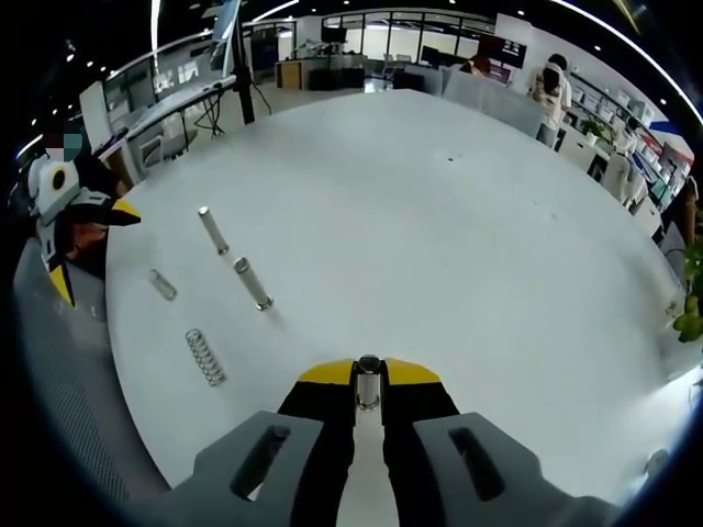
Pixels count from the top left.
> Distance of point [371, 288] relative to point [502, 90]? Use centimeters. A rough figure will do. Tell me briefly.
Straight-line distance, point [502, 90] to point [371, 288]: 103 centimetres.
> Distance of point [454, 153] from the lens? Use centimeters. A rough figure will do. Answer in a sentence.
Point [454, 153] is at a depth of 41 centimetres.
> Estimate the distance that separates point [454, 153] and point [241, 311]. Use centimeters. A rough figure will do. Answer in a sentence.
Going straight from point [454, 153] to point [241, 311] covers 45 centimetres.
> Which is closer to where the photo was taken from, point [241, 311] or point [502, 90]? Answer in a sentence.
From the camera's viewpoint, the closer of point [241, 311] and point [502, 90] is point [241, 311].
